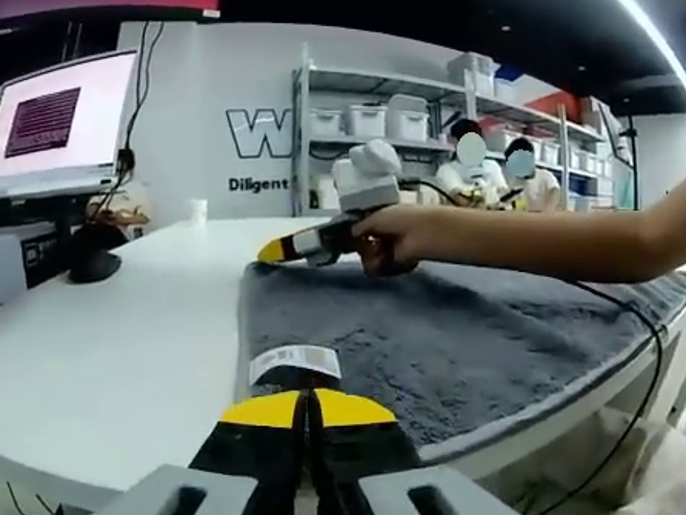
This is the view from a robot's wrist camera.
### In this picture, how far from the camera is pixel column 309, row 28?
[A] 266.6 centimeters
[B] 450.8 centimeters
[A] 266.6 centimeters

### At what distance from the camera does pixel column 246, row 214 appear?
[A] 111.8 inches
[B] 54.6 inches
[A] 111.8 inches

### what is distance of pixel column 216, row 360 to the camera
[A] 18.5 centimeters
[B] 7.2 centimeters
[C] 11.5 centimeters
[A] 18.5 centimeters

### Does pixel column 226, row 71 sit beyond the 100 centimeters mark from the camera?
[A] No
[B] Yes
[B] Yes

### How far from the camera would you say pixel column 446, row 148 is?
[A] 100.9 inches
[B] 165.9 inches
[A] 100.9 inches

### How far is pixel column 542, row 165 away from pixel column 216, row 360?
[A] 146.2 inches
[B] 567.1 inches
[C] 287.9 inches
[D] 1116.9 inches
[A] 146.2 inches

